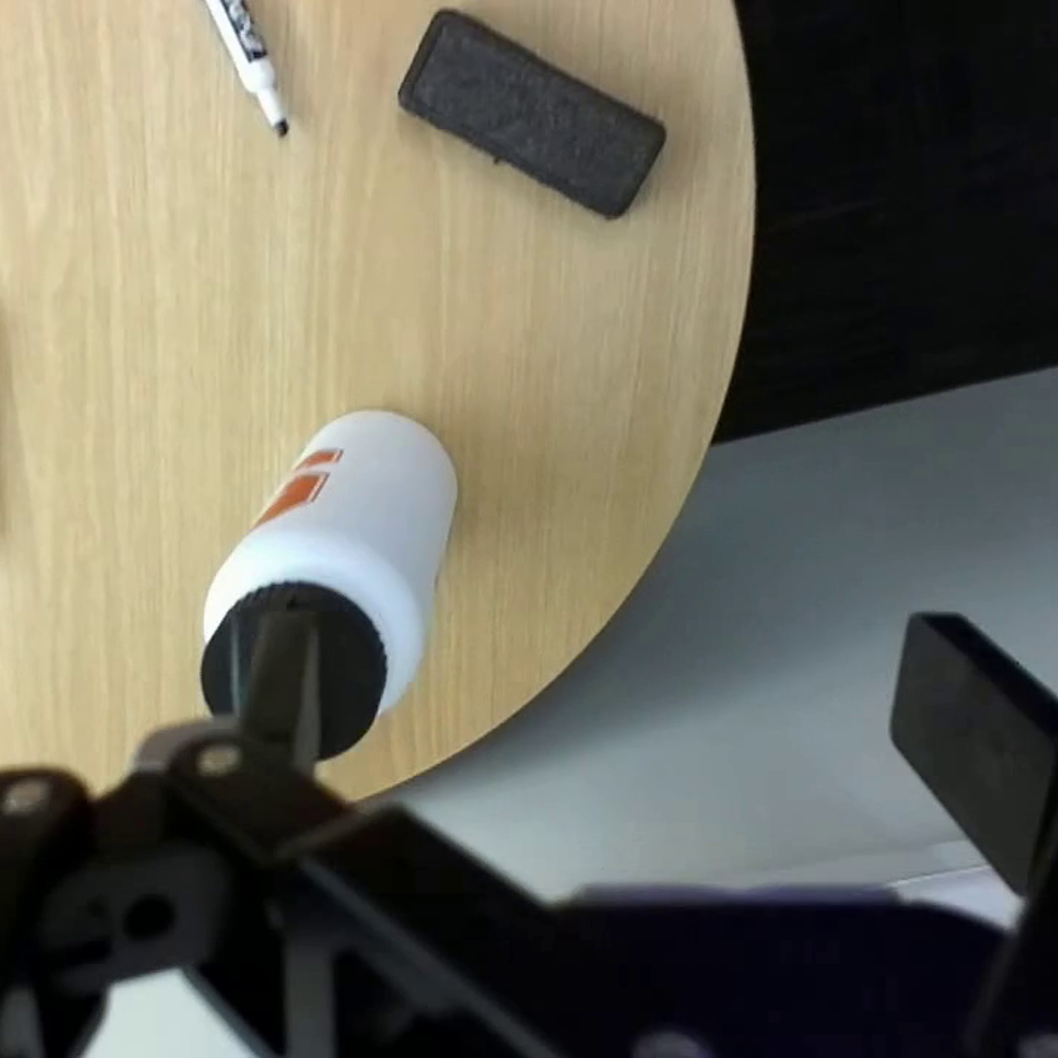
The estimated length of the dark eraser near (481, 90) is 0.125 m.
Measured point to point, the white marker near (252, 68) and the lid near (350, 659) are 0.321 m apart.
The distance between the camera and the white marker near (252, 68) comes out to 0.538 m.
